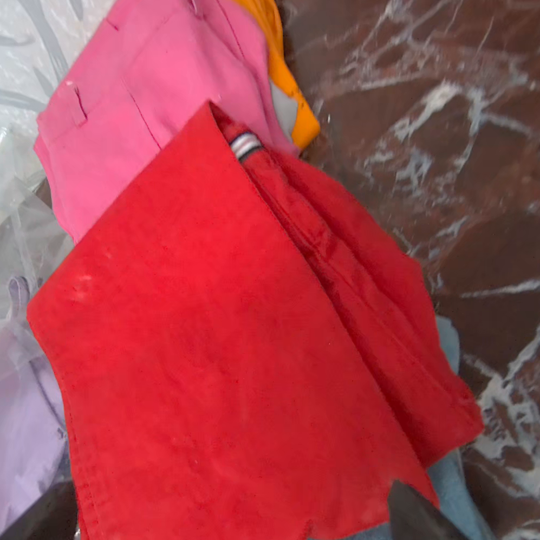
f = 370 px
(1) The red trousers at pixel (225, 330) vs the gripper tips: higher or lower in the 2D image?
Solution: higher
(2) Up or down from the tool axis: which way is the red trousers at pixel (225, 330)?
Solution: down
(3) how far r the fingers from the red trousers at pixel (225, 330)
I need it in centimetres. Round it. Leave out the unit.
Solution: 13
